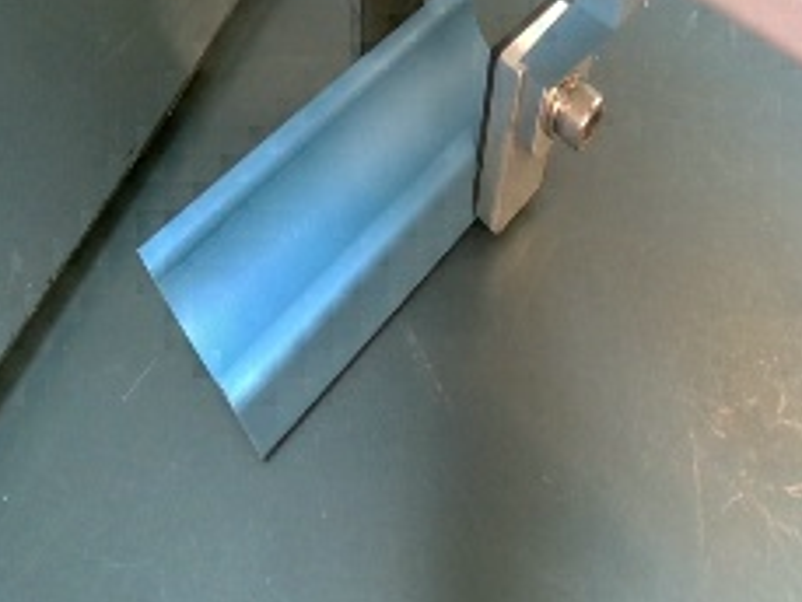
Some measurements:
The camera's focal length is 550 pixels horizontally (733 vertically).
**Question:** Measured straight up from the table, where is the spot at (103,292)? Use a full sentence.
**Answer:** The spot at (103,292) is 0.0 centimetres above the table.

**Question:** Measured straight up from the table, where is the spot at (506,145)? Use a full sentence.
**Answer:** Relative to the table, the height of the spot at (506,145) is 2.4 centimetres.

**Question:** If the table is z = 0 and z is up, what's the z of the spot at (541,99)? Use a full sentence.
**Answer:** The spot at (541,99) is 3.4 centimetres above the table.

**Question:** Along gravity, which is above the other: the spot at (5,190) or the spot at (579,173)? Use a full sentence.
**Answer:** Of the spot at (5,190) and the spot at (579,173), the spot at (5,190) is higher.

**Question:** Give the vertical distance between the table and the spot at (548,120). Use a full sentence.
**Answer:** Relative to the table, the height of the spot at (548,120) is 3.0 centimetres.

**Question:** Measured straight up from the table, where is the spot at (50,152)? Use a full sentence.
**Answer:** The spot at (50,152) is 1.9 centimetres above the table.

